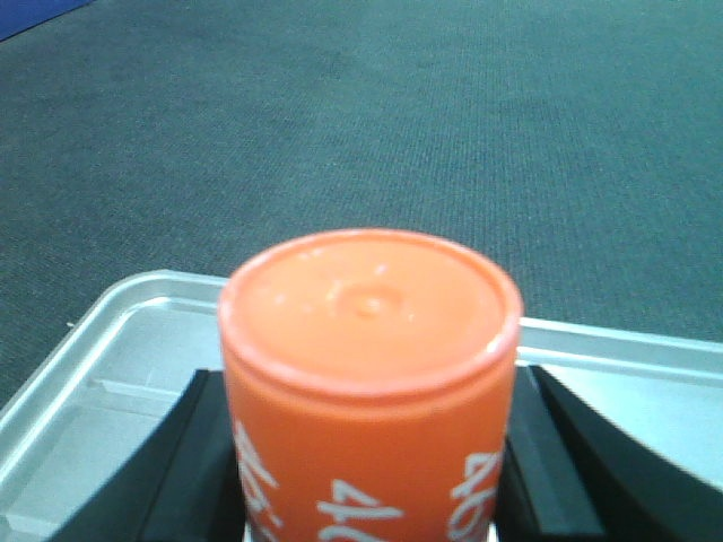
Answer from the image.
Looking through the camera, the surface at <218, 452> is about 3.3 inches away.
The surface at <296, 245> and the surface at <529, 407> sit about 1.8 inches from each other.
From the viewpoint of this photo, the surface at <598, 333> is 6.9 inches away.
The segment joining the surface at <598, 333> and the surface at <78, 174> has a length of 9.2 inches.
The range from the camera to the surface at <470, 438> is 2.7 inches.
